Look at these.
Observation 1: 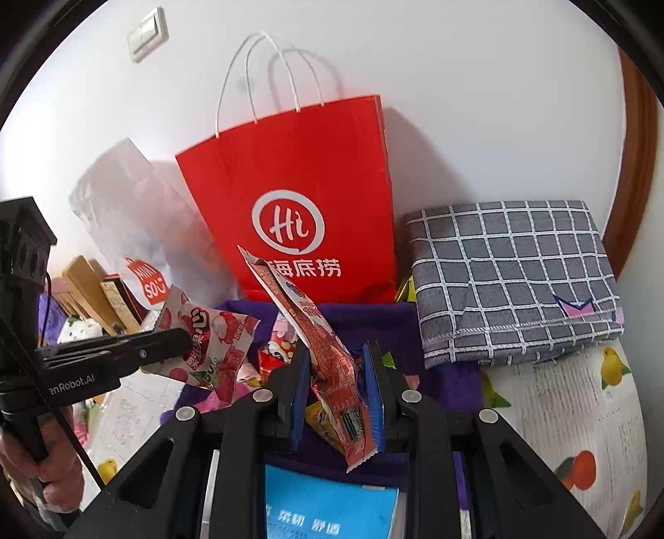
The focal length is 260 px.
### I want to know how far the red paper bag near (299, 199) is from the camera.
252 mm.

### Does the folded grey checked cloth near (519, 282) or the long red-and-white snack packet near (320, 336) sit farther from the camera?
The folded grey checked cloth.

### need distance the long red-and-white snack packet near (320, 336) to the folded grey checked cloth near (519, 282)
288 mm.

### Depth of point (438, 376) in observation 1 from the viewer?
250 mm.

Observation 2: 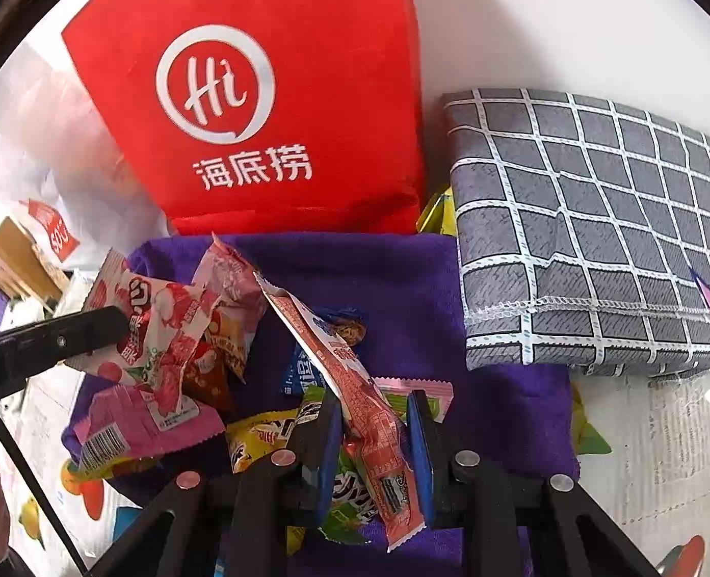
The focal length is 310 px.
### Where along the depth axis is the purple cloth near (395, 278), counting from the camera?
215 mm.

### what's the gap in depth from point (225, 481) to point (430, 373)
110 mm.

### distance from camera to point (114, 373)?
120 mm.

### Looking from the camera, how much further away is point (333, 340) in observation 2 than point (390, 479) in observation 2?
29 mm.

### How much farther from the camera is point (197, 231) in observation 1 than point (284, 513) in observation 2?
283 mm.

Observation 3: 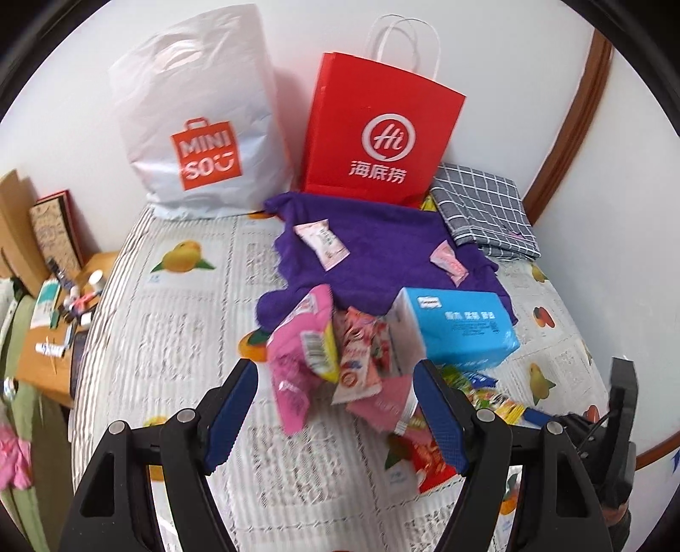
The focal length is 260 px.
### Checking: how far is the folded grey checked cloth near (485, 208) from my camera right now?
507 mm.

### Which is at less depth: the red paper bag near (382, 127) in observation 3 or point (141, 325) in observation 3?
Point (141, 325) in observation 3.

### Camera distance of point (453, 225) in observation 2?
205 mm.

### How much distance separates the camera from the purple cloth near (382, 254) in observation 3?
395 mm.

